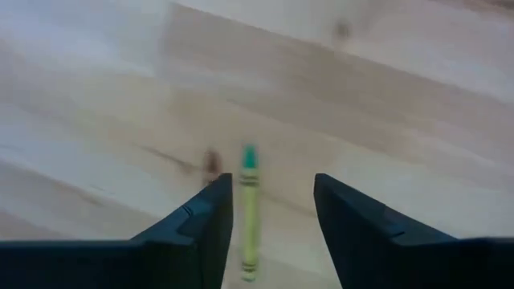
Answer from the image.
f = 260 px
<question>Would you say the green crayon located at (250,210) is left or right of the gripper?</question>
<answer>Looks like left.</answer>
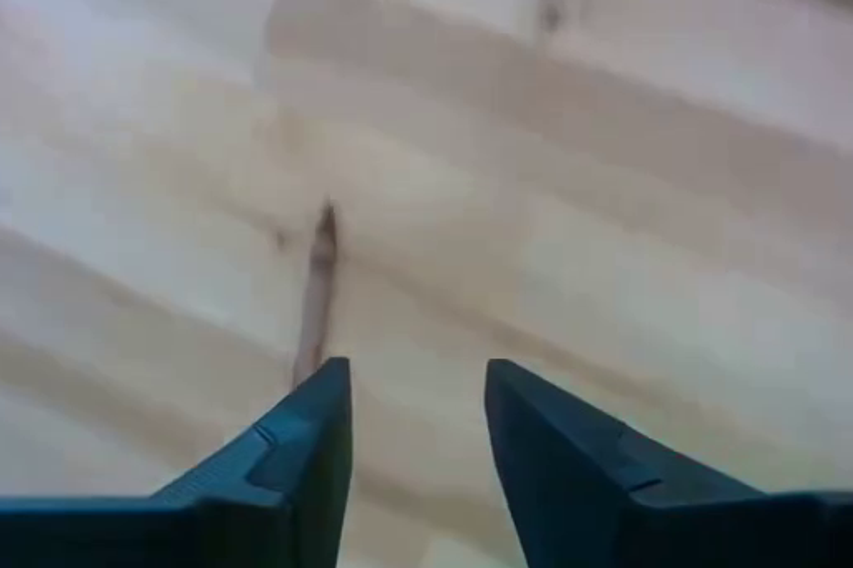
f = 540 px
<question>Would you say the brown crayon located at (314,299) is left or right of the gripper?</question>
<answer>Looks like left.</answer>
